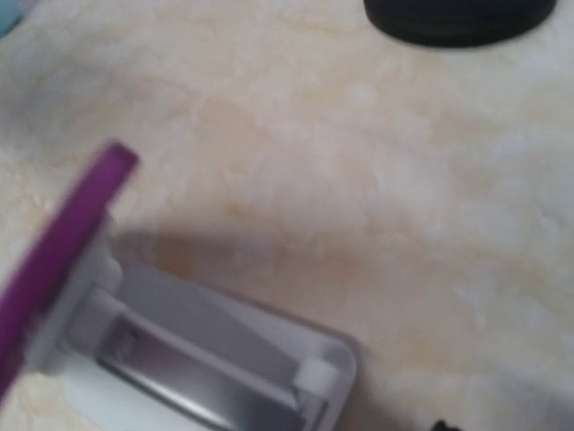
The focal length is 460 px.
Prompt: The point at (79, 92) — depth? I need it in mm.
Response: It's roughly 318 millimeters from the lens.

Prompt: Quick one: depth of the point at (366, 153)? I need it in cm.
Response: The point at (366, 153) sits about 19.9 centimeters away.

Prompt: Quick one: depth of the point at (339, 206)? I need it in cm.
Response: Roughly 18.8 centimeters.

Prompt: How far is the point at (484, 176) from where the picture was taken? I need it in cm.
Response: 17.3 centimeters from the camera.

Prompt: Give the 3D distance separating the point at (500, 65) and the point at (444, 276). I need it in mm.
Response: ~115 millimeters

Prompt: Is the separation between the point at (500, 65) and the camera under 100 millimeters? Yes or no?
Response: no

